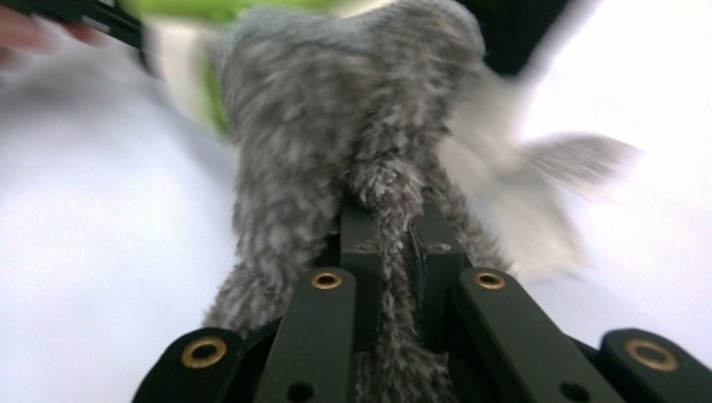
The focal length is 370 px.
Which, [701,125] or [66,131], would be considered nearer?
[701,125]

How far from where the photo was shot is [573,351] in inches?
2.11

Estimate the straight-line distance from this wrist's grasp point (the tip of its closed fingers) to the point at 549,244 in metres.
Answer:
0.12

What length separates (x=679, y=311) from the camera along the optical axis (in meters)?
0.17

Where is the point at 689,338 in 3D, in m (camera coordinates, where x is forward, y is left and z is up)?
(0.165, -0.152, -0.062)

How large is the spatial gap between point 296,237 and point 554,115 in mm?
197

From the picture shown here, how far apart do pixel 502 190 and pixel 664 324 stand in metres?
0.09

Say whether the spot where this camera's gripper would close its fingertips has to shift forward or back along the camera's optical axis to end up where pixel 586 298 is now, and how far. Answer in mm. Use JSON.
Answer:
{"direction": "forward", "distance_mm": 63}

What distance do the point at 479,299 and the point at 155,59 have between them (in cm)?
21.0

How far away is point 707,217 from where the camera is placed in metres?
0.19

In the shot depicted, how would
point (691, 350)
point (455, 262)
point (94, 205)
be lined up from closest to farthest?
point (455, 262) < point (691, 350) < point (94, 205)

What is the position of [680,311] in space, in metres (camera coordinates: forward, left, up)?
(0.170, -0.152, -0.052)

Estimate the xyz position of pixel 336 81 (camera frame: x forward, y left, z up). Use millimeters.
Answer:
(96, 5, 31)

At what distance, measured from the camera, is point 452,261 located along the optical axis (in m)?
0.08

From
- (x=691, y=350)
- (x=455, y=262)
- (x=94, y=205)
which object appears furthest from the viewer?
(x=94, y=205)

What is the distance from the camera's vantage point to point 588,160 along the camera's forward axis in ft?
0.68

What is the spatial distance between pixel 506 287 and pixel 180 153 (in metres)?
0.23

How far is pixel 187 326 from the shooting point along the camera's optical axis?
0.19 metres

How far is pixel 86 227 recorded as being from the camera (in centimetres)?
22.3

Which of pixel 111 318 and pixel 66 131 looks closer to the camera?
pixel 111 318

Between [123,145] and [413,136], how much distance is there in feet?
0.75

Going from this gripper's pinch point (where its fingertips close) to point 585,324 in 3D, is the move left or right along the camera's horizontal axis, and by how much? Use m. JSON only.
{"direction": "right", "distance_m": 0.099}

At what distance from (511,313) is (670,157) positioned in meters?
0.21

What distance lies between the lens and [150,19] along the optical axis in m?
0.19

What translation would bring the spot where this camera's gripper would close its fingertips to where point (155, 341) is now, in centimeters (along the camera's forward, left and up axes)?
(7.6, 11.3, -6.7)

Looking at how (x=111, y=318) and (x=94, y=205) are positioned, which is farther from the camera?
(x=94, y=205)

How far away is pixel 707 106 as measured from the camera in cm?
21.4
